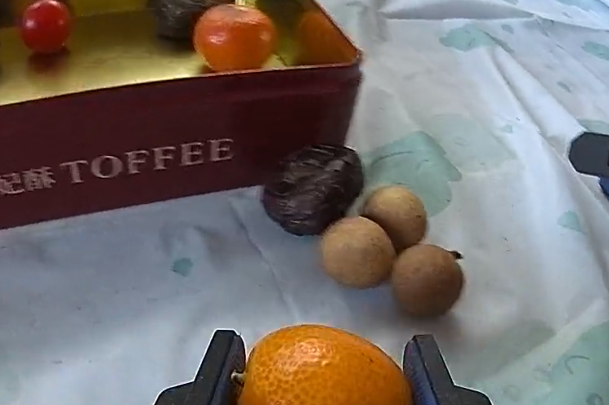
1. If the image were rotated 180 degrees, which side of the red fruit at column 46, row 24 would the wrinkled dark fruit at column 314, row 189 be on, left or right?
(A) right
(B) left
B
2. Measuring horizontal pixel position from the image's left edge, is the wrinkled dark fruit at column 314, row 189 farther from that edge than the red fruit at column 46, row 24?
(A) no
(B) yes
B
3. If this picture were projected onto a translucent screen, which side would the red TOFFEE tin at column 73, row 176 be on for someone watching from behind it: left or right?
(A) right
(B) left
A
